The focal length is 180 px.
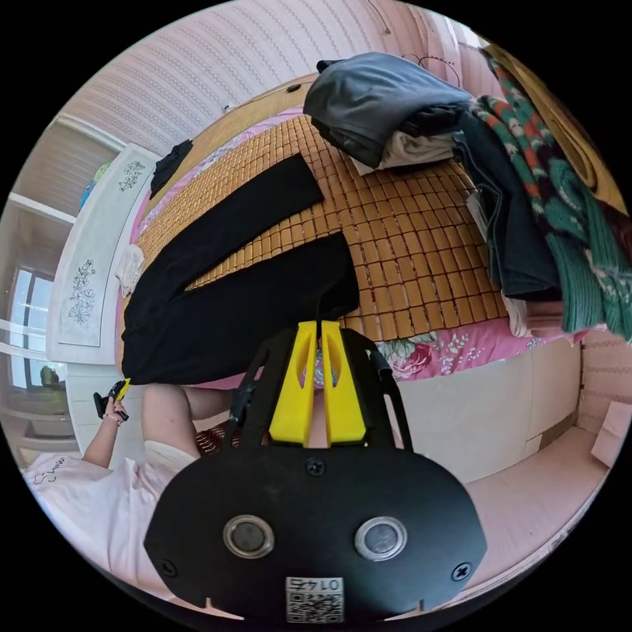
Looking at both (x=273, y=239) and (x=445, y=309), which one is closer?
(x=445, y=309)

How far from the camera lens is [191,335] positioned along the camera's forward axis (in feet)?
1.338

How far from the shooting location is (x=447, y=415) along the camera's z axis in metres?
0.668

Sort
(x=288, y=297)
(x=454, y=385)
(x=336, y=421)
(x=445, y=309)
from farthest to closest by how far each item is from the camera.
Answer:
1. (x=454, y=385)
2. (x=288, y=297)
3. (x=445, y=309)
4. (x=336, y=421)

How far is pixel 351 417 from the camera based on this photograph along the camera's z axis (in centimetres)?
6.4

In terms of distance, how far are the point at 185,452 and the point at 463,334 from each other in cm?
68.4

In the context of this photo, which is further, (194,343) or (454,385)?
(454,385)

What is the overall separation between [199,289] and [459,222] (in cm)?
59.7

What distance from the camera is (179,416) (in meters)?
0.447

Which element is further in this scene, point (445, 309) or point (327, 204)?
point (327, 204)

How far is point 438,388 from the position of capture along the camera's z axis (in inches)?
27.70

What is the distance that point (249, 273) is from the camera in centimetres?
36.9

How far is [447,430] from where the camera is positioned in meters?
0.657

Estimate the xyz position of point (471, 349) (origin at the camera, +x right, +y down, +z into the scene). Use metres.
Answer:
(0.249, 0.043, 0.234)

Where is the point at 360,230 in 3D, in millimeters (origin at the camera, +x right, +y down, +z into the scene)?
(80, -169, 308)

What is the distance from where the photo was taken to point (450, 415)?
66.5 centimetres

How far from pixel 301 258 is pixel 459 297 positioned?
0.923ft

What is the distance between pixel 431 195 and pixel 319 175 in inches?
10.17

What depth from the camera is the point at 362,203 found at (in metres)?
0.312

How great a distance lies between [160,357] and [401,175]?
782 mm

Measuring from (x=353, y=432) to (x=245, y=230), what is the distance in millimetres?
461

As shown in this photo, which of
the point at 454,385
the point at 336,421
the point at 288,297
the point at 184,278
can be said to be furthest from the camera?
the point at 454,385

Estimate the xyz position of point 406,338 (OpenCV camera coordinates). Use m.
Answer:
(0.140, 0.025, 0.267)
